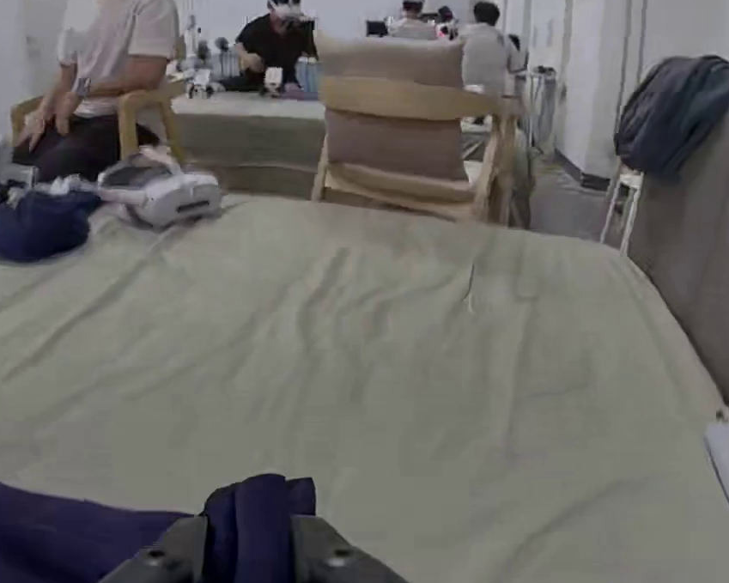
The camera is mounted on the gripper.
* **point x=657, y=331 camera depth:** 65 cm.
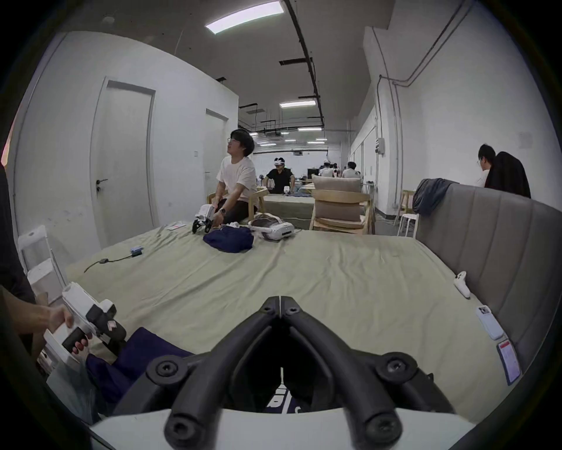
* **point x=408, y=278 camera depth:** 49 cm.
